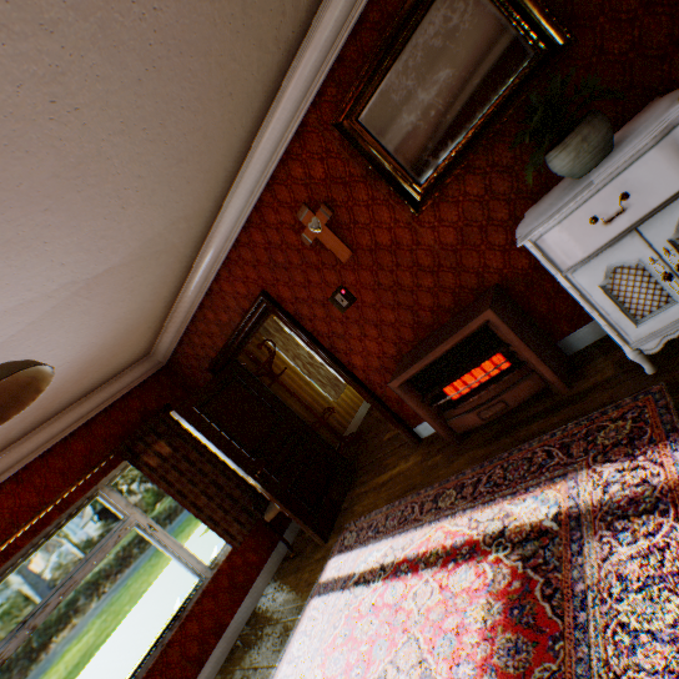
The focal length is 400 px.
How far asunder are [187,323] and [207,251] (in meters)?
1.20

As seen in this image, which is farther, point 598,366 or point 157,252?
point 157,252

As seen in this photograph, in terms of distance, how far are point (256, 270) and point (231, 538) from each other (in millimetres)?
3277

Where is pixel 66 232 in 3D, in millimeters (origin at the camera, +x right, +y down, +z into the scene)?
(-1648, -637, 2535)

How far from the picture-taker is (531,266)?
3.17 m

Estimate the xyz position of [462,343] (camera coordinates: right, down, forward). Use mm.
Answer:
(1019, 44, 3257)

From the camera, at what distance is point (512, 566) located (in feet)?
6.90

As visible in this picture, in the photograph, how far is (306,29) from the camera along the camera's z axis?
116 inches

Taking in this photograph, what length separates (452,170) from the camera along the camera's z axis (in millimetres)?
3045

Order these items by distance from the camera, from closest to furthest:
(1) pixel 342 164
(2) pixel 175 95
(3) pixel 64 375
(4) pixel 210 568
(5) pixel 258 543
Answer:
(2) pixel 175 95, (1) pixel 342 164, (3) pixel 64 375, (4) pixel 210 568, (5) pixel 258 543

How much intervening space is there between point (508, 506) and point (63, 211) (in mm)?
3216

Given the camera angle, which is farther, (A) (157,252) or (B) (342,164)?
(A) (157,252)

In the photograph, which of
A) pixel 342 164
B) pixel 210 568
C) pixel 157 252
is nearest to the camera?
pixel 342 164

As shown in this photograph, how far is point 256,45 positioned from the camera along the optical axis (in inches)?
105

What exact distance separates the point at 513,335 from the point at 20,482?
16.3 feet

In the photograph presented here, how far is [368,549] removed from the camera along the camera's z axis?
3.50 metres

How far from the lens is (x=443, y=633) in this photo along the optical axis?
212cm

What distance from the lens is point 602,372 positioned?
2825 millimetres

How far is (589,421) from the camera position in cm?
249

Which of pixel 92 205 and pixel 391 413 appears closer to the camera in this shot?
pixel 92 205

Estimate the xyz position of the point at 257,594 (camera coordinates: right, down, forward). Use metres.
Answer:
(-0.99, 3.13, 4.74)

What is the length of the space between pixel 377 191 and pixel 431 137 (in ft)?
1.90

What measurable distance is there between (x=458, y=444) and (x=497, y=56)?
3004 mm
